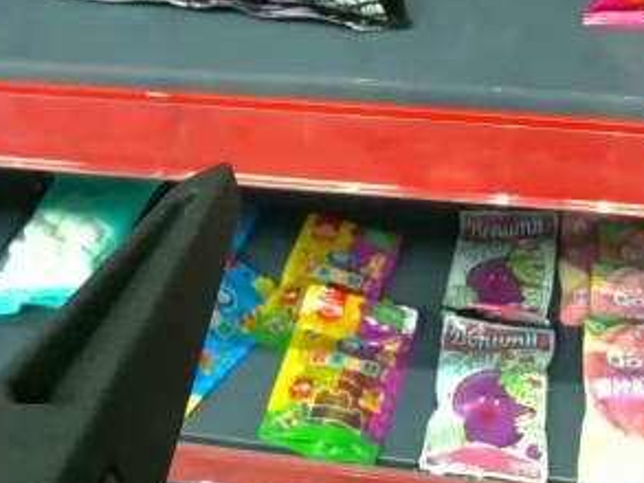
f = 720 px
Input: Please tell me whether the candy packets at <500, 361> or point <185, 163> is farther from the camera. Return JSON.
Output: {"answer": "candy packets at <500, 361>"}
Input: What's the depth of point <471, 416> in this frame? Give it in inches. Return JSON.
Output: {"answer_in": 24.1}
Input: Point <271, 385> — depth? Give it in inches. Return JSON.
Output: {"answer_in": 27.3}
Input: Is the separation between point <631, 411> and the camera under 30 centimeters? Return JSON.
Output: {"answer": false}
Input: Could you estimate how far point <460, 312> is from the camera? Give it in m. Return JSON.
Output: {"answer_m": 0.680}
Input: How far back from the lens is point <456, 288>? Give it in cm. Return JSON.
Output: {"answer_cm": 70.0}
